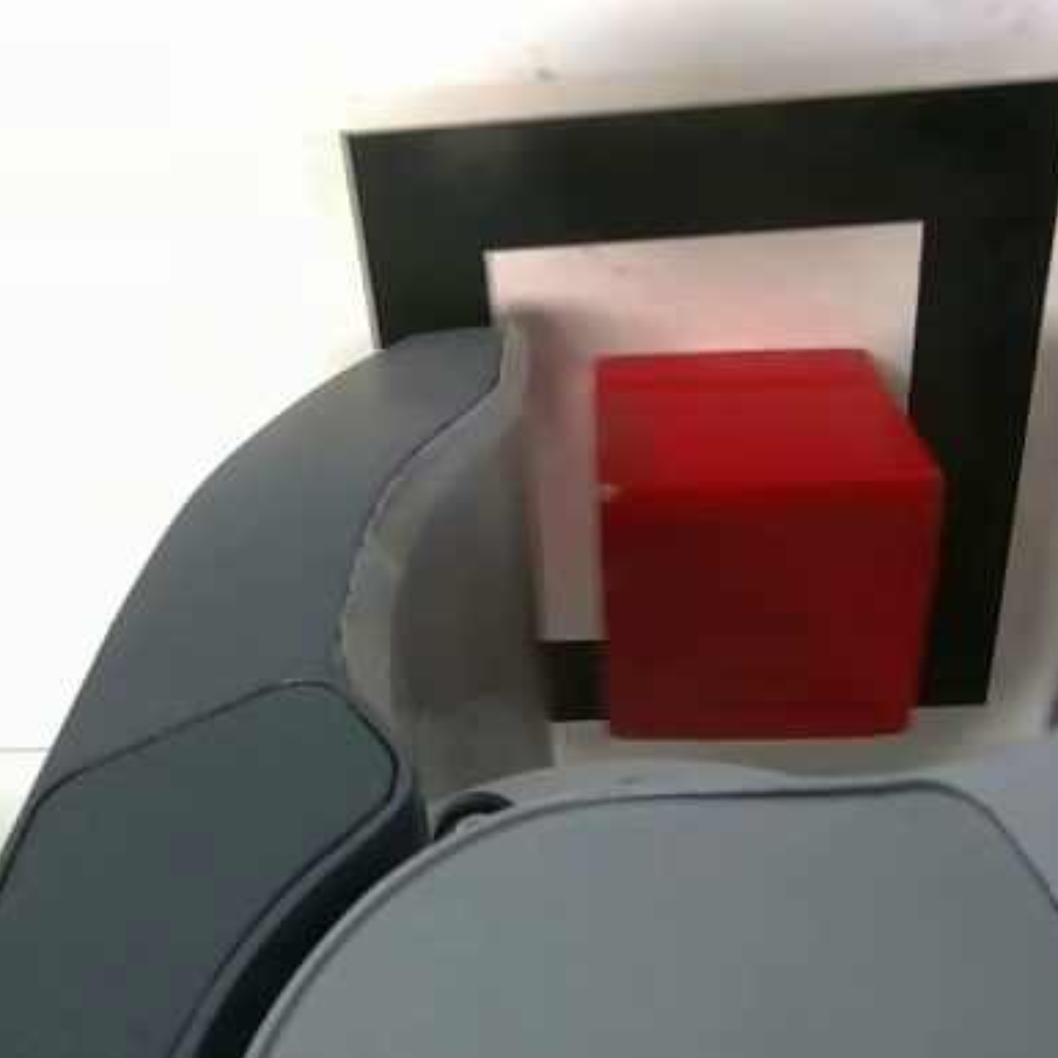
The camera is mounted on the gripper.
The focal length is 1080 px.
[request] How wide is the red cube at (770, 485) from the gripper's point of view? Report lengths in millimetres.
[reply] Approximately 38 millimetres
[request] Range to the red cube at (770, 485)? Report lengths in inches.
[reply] Approximately 4.8 inches
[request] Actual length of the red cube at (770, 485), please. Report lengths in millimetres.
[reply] Approximately 54 millimetres
